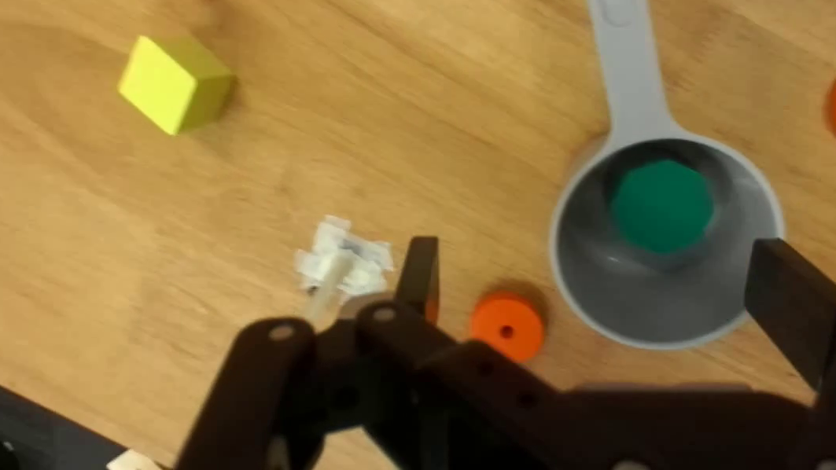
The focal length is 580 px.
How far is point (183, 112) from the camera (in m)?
0.244
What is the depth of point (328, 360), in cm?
11.0
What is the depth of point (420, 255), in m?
0.142
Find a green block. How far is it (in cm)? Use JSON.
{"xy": [662, 207], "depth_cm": 23.5}
